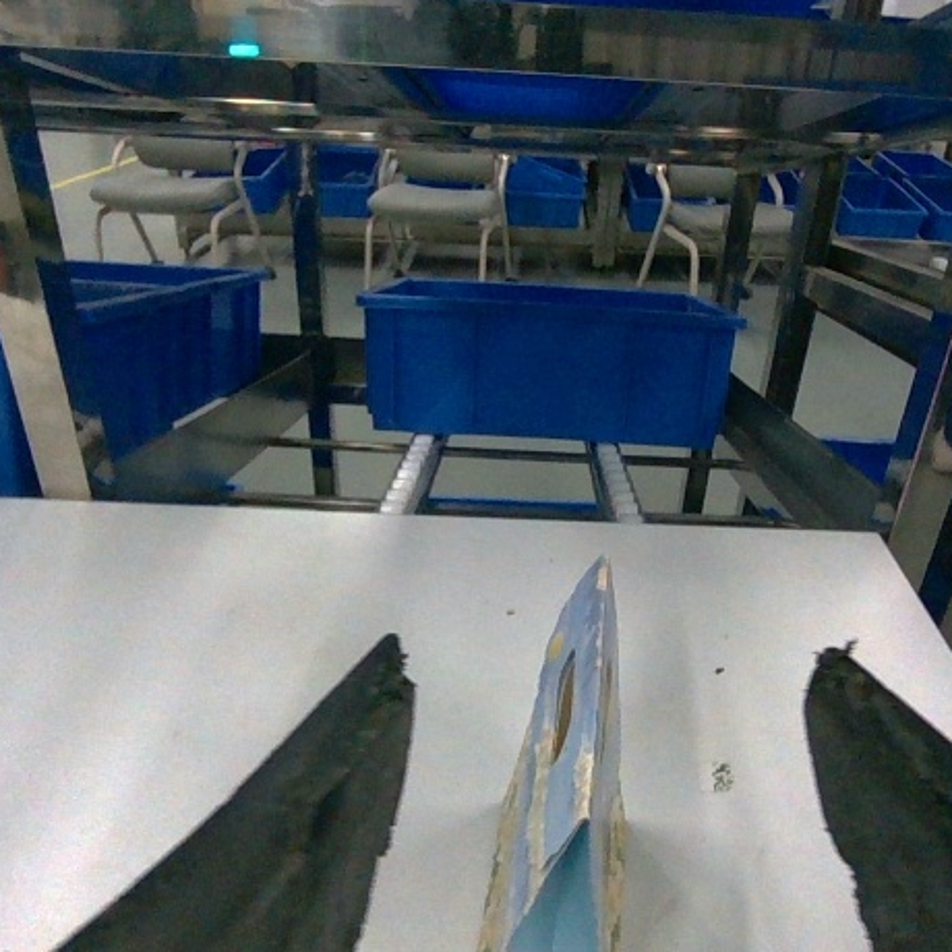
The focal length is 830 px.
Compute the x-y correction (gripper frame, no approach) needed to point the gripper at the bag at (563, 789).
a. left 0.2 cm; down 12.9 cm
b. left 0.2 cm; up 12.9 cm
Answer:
a
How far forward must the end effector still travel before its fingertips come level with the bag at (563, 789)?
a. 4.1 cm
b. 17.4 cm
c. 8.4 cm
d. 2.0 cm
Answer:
c
